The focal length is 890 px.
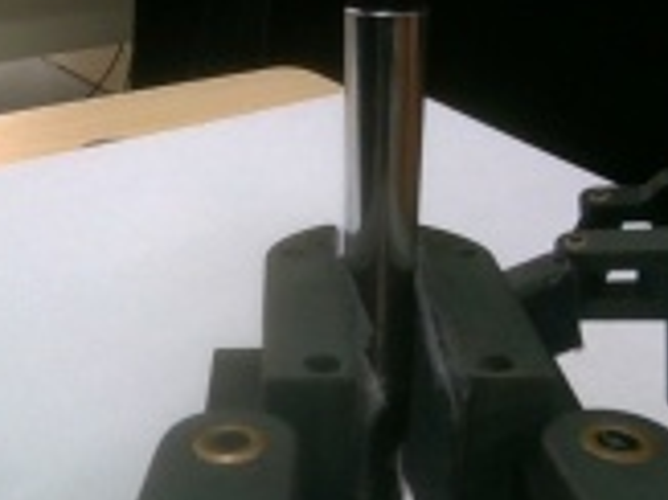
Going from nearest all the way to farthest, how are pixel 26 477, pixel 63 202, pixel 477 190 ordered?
pixel 26 477 < pixel 63 202 < pixel 477 190

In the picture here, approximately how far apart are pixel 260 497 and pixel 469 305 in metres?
0.03

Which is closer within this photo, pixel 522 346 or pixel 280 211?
pixel 522 346

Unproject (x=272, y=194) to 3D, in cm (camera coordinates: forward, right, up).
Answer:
(50.0, -3.5, 3.1)

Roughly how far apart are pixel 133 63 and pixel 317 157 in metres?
1.04

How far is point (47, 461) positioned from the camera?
293 millimetres

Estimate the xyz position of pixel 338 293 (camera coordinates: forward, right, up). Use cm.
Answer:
(8.8, 0.0, -0.4)

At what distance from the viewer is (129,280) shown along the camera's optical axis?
1.299 ft

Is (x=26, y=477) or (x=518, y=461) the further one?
(x=26, y=477)

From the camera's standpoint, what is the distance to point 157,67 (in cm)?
153.6

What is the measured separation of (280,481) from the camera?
64 mm

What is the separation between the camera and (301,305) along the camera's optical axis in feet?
0.28

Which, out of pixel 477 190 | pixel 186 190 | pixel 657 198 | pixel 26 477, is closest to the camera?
pixel 657 198

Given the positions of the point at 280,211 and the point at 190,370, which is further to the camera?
the point at 280,211

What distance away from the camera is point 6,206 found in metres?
0.43

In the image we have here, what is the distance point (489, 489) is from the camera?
77 millimetres

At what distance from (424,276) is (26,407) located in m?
0.26

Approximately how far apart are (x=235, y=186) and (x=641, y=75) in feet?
2.73

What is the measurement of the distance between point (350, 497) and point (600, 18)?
47.76 inches

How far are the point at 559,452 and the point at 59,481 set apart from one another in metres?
0.25

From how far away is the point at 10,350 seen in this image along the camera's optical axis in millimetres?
338

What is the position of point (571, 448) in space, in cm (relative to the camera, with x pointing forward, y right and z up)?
(6.9, 1.8, -1.5)

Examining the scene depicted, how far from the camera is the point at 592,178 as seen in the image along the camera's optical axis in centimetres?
60.6
